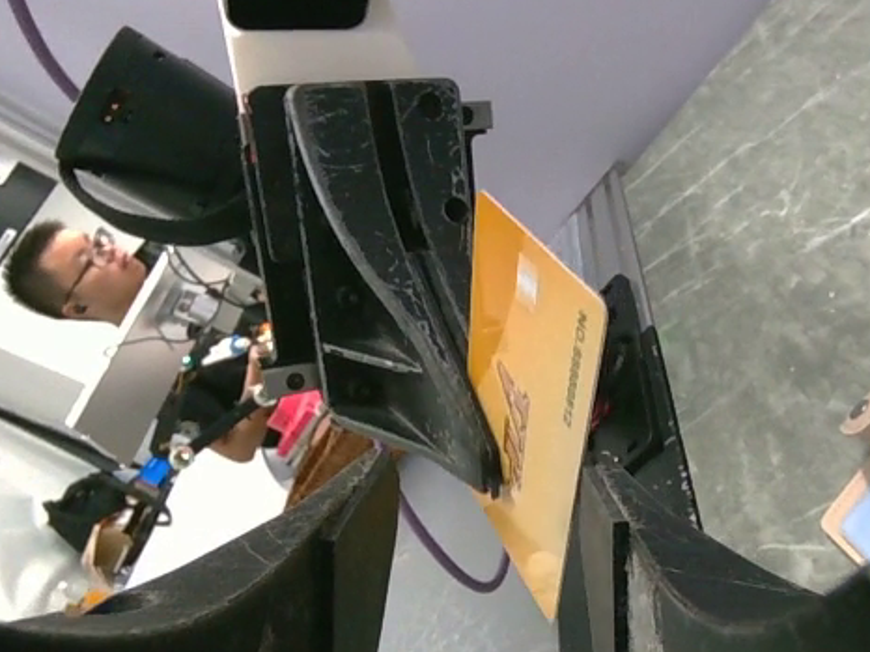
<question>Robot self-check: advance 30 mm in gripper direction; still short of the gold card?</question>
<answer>No</answer>
